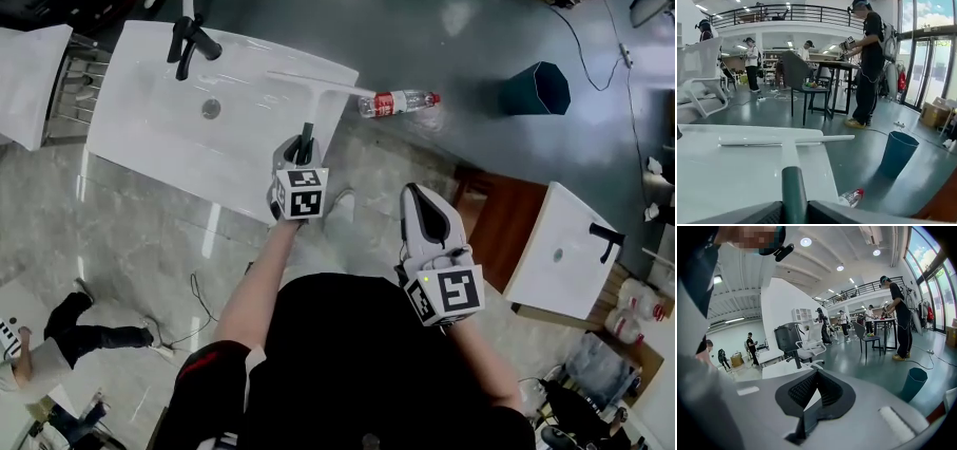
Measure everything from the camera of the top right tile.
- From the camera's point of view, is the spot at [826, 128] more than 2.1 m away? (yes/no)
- No
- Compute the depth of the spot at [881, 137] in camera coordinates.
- 1.43 m
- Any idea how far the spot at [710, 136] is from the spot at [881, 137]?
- 1.60 m
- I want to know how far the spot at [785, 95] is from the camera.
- 2.94 m
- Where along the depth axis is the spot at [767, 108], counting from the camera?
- 1.94 m
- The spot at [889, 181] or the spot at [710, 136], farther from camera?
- The spot at [889, 181]
